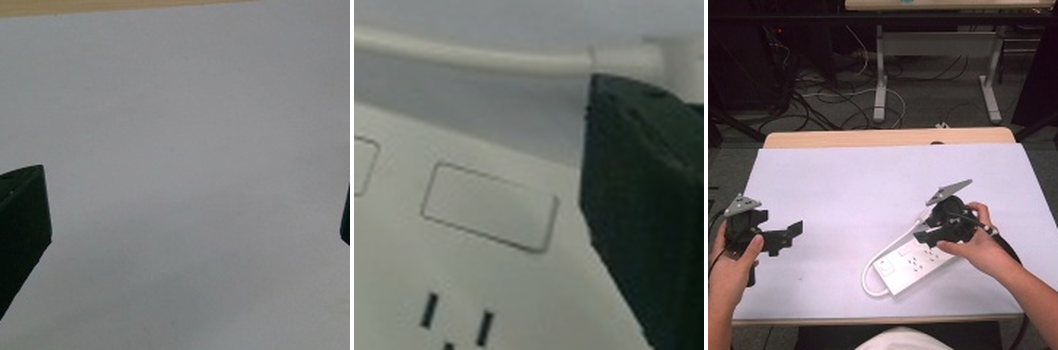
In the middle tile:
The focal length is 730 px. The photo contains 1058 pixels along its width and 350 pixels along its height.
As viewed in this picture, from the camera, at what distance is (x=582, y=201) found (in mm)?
121

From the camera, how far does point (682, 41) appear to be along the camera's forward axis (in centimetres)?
18.0

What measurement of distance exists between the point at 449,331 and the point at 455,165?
0.124 ft

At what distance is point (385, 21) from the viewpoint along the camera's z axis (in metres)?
0.21

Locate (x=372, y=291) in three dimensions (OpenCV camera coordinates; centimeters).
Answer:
(-3.6, 2.7, 16.5)

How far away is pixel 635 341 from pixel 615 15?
9.4 cm

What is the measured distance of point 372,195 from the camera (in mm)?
170

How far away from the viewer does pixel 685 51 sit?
17.9 centimetres

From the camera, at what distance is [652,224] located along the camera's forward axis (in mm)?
90

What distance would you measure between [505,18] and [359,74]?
0.151 ft

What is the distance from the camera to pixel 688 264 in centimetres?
8.3

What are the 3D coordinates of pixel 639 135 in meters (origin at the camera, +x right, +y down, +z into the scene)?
(0.013, -0.005, 0.092)

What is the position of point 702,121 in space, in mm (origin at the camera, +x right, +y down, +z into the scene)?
(21, -7, 95)

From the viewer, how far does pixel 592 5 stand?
8.50 inches

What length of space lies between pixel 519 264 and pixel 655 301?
82mm

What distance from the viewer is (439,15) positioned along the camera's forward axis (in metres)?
0.21
